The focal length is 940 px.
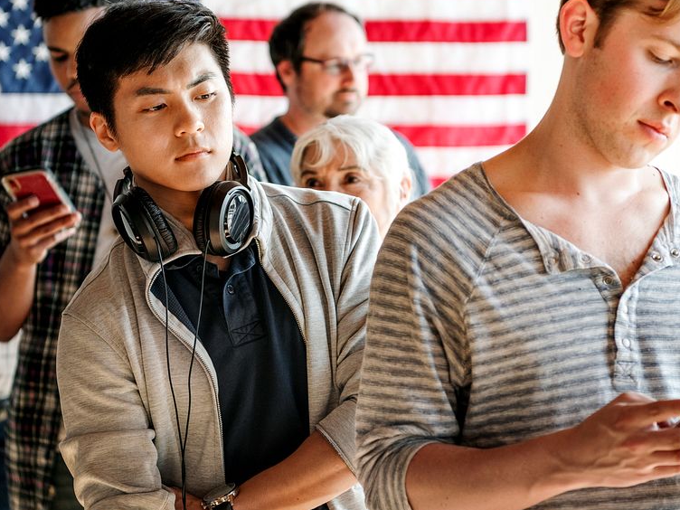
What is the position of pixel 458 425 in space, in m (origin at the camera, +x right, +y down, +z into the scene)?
(0.14, 0.20, 1.08)

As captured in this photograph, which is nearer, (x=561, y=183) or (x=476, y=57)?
(x=561, y=183)

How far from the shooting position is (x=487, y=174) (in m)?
1.15

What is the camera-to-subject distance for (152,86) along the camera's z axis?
140 centimetres

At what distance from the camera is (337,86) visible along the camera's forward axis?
9.41 feet

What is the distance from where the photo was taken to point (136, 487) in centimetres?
126

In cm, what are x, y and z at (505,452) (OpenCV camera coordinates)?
(17, 21, 99)

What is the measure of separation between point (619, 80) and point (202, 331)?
646mm

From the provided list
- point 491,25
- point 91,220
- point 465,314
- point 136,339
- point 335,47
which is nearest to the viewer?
point 465,314

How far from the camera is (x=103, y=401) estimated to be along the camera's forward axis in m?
1.30

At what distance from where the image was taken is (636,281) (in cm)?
108

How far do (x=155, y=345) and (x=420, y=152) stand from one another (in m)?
2.32

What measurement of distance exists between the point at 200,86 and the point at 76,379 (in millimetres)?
468

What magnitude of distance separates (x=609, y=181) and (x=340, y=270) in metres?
0.42

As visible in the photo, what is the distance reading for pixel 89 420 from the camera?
1.31 metres

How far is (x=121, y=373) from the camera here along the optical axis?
4.28ft

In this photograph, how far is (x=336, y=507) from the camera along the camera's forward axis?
134 cm

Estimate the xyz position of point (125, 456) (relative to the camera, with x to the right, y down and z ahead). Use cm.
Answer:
(-29, 27, 127)

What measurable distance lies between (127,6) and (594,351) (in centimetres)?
86

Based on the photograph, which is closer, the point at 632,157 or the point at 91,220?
the point at 632,157

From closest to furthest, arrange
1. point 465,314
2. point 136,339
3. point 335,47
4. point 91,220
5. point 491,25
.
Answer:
point 465,314
point 136,339
point 91,220
point 335,47
point 491,25

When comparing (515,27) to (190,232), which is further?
(515,27)

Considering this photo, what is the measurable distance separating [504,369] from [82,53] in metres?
0.85
